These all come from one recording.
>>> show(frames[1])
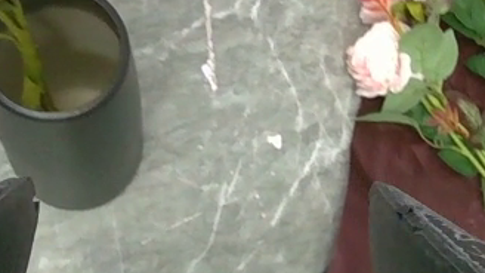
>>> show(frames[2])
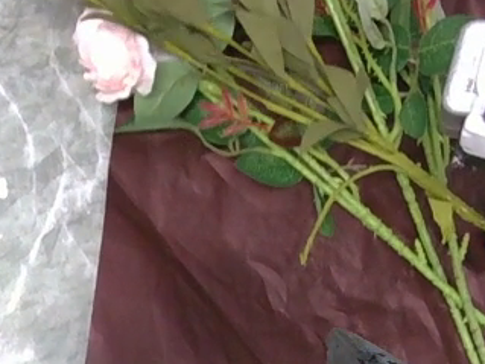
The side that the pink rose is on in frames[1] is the right.
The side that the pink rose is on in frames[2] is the left.
